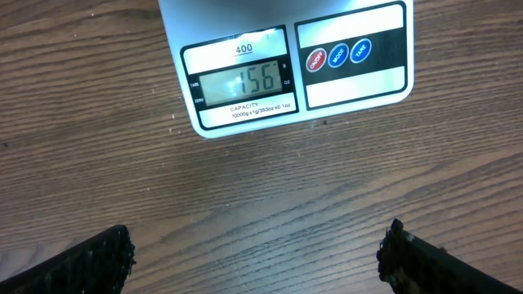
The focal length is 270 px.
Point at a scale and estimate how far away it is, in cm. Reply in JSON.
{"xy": [286, 61], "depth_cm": 17.0}
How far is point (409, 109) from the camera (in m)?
0.194
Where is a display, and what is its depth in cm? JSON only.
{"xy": [242, 82], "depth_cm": 17.4}
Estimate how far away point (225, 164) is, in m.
0.204
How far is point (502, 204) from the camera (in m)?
0.209
